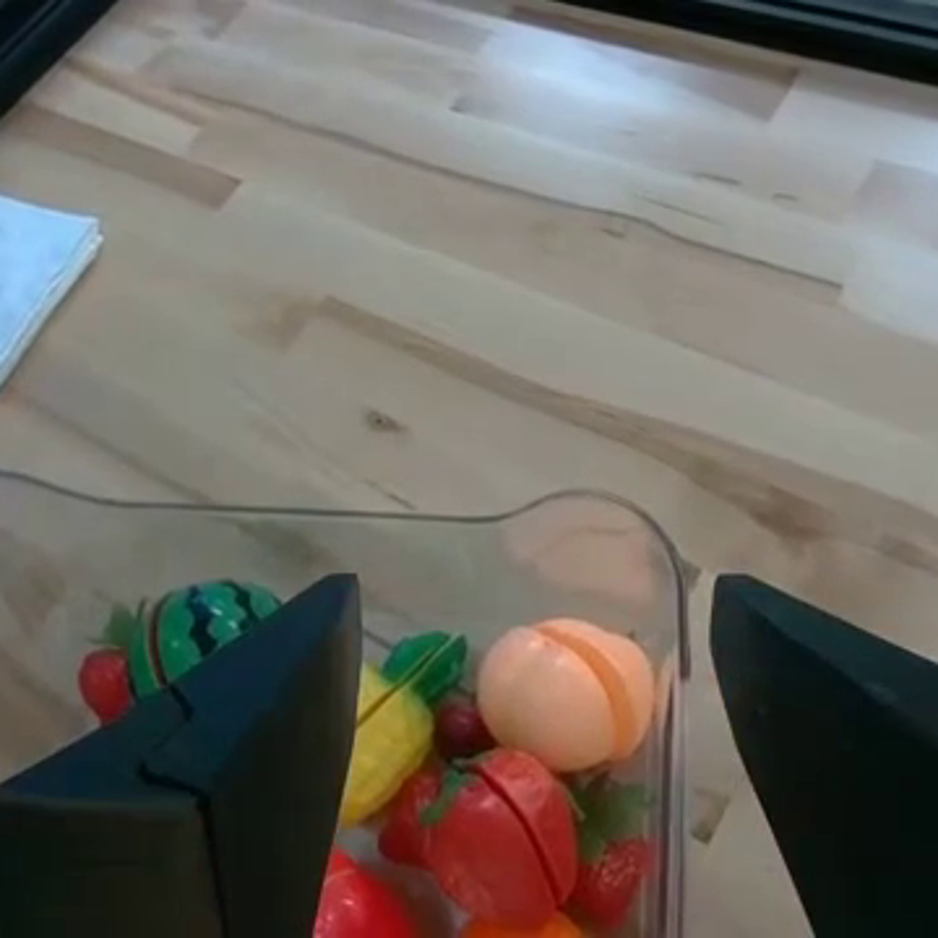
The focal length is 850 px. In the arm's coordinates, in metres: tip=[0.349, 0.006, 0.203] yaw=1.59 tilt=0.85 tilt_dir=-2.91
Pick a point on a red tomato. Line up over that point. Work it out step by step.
Red tomato: pixel (501, 819)
Where the gripper would land: (655, 787)
Offset right in the image ≈ -0.042 m
Offset up in the image ≈ -0.013 m
Image right, in the arm's axes = (cos(yaw), sin(yaw)) = (cos(1.59), sin(1.59)) = (-0.019, 1.000)
Image up, in the arm's axes = (-sin(yaw), cos(yaw)) = (-1.000, -0.019)
Move = offset right × image right + offset up × image up = -0.042 × (-0.019, 1.000) + (-0.013) × (-1.000, -0.019) = (0.014, -0.042) m
Target = tip + move = (0.349, 0.006) + (0.014, -0.042) = (0.363, -0.036) m
Length of the move = √(0.014² + (-0.042)²) = 0.044 m
Lined up already (within 0.02 m)? 0.044 ≥ 0.02, so no
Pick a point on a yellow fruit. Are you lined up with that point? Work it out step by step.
Yellow fruit: pixel (392, 738)
Where the gripper would land: (655, 787)
Offset right in the image ≈ -0.084 m
Offset up in the image ≈ 0.014 m
Image right, in the arm's axes = (cos(yaw), sin(yaw)) = (cos(1.59), sin(1.59)) = (-0.019, 1.000)
Image up, in the arm's axes = (-sin(yaw), cos(yaw)) = (-1.000, -0.019)
Move = offset right × image right + offset up × image up = -0.084 × (-0.019, 1.000) + 0.014 × (-1.000, -0.019) = (-0.012, -0.084) m
Target = tip + move = (0.349, 0.006) + (-0.012, -0.084) = (0.337, -0.078) m
Length of the move = √((-0.012)² + (-0.084)²) = 0.085 m
Lined up (within 0.02 m)? 0.085 ≥ 0.02, so no
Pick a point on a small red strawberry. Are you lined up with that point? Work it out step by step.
Small red strawberry: pixel (405, 835)
Where the gripper would land: (655, 787)
Offset right in the image ≈ -0.080 m
Offset up in the image ≈ -0.015 m
Image right, in the arm's axes = (cos(yaw), sin(yaw)) = (cos(1.59), sin(1.59)) = (-0.019, 1.000)
Image up, in the arm's axes = (-sin(yaw), cos(yaw)) = (-1.000, -0.019)
Move = offset right × image right + offset up × image up = -0.080 × (-0.019, 1.000) + (-0.015) × (-1.000, -0.019) = (0.017, -0.080) m
Target = tip + move = (0.349, 0.006) + (0.017, -0.080) = (0.366, -0.074) m
Length of the move = √(0.017² + (-0.080)²) = 0.082 m
Lined up (within 0.02 m)? 0.082 ≥ 0.02, so no
